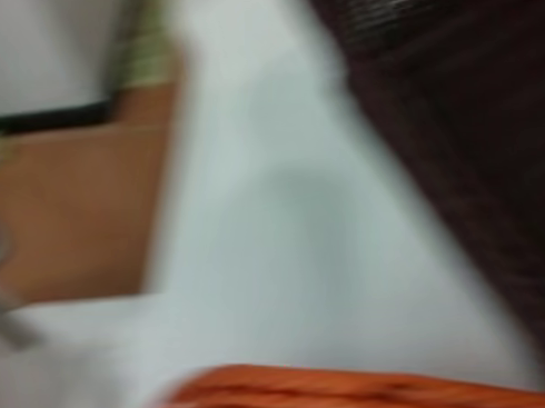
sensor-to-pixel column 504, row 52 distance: 0.394 m
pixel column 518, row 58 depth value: 0.390 m
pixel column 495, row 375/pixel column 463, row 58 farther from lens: Pixel column 463, row 58
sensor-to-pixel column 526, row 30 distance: 0.399 m
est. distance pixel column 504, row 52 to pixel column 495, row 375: 0.188 m
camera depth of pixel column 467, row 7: 0.420 m
